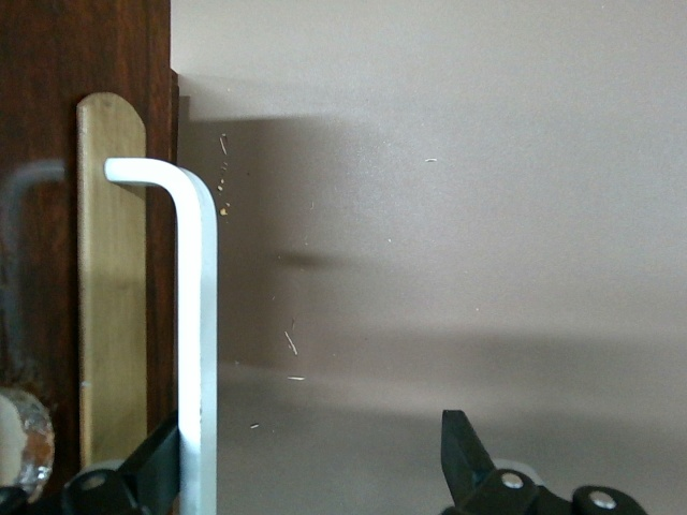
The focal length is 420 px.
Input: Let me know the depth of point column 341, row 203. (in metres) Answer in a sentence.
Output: Seen from the camera, point column 341, row 203 lies at a depth of 0.268 m.
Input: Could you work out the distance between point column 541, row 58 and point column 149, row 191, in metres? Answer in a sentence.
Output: A straight line from point column 541, row 58 to point column 149, row 191 would be 0.225 m long.
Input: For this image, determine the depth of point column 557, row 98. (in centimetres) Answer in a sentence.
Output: Seen from the camera, point column 557, row 98 lies at a depth of 23.9 cm.
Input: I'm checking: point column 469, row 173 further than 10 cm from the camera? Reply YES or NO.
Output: YES
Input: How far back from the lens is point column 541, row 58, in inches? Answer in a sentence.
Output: The distance between the lens and point column 541, row 58 is 9.4 in.
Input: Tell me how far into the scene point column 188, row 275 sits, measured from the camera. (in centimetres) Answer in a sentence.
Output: Measured from the camera, point column 188, row 275 is 13.1 cm away.
